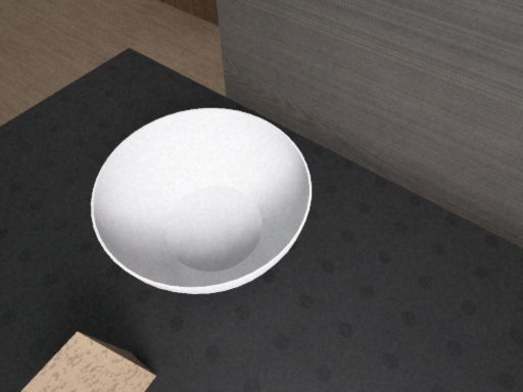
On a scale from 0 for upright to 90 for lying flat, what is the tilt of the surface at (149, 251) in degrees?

37°

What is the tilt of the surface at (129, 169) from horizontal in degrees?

71°

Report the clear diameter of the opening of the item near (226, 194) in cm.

15.8 centimetres

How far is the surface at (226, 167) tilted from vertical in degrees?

38°

